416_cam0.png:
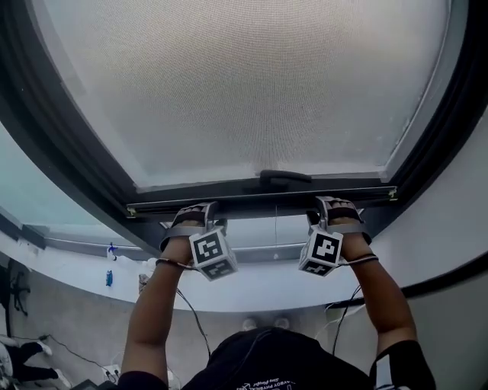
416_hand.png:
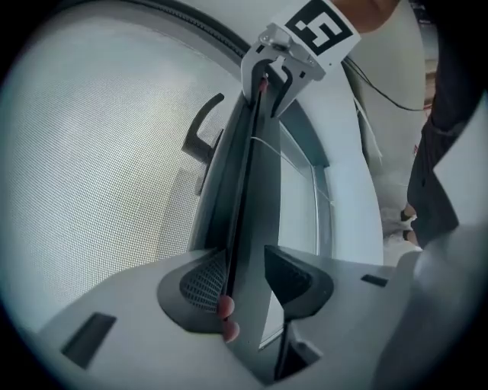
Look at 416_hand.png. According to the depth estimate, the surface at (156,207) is 127 millimetres from the camera.
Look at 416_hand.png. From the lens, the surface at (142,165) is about 121 millimetres away.
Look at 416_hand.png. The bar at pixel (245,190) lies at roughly 120 millimetres from the camera.
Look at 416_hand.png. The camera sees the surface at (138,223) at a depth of 108 millimetres.
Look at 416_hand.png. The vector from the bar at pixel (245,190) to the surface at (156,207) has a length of 115 millimetres.
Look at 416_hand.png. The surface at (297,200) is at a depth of 502 millimetres.
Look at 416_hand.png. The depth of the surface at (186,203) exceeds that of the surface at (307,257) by 89 millimetres.
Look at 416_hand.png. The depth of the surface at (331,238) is 548 millimetres.
